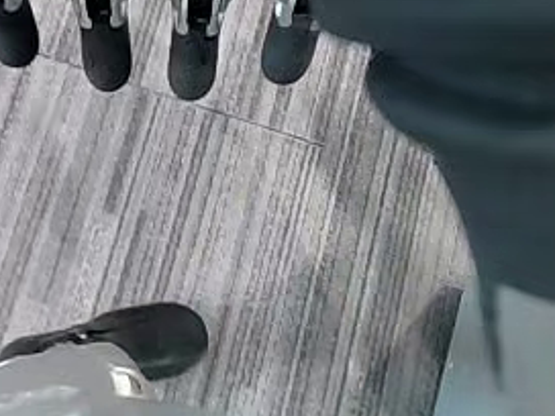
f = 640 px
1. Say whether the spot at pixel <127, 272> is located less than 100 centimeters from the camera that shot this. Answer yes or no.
Yes
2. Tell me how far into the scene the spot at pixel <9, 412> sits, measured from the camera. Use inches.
9.6 inches
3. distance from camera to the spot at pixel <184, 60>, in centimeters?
18.2 centimeters
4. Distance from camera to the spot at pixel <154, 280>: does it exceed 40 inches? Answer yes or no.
No
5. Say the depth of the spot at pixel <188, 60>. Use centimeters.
18.1 centimeters
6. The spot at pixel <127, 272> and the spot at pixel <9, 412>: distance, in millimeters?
301 millimeters
